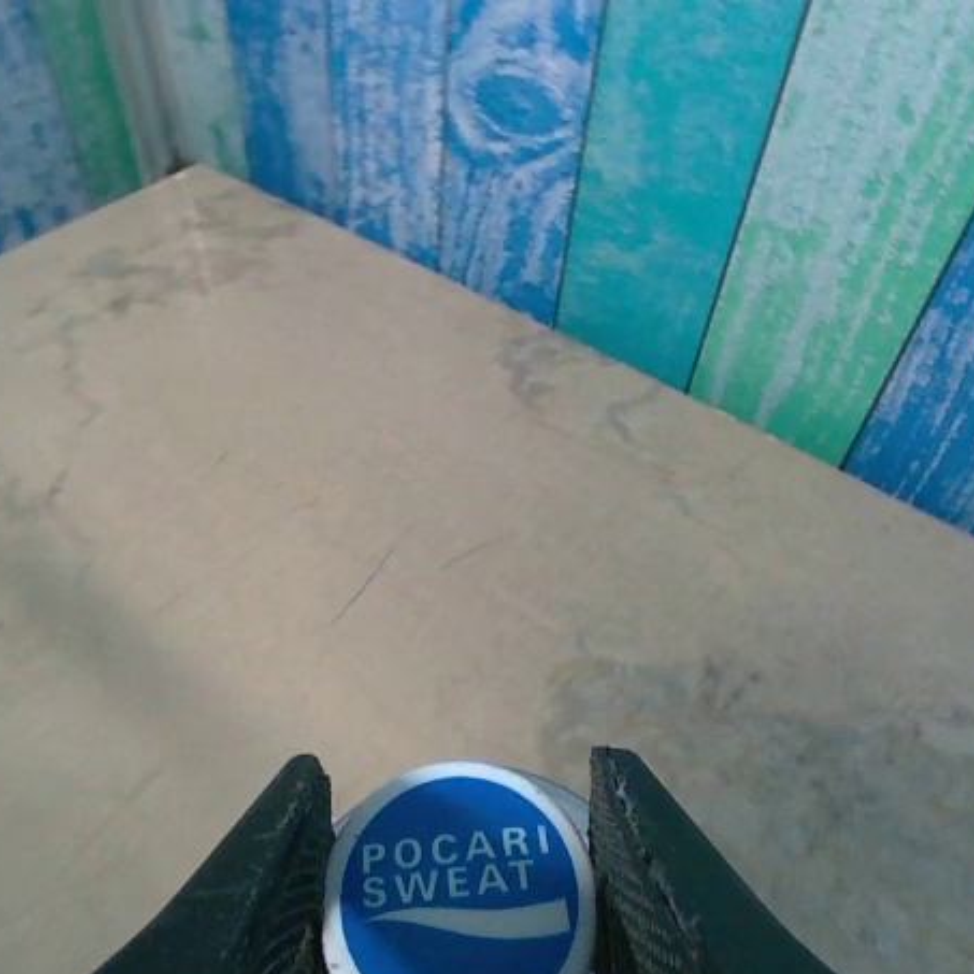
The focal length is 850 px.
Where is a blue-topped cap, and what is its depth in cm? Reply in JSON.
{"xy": [459, 925], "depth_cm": 8.4}
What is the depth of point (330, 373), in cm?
47.8
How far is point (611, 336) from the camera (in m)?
0.51
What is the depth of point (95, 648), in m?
0.36
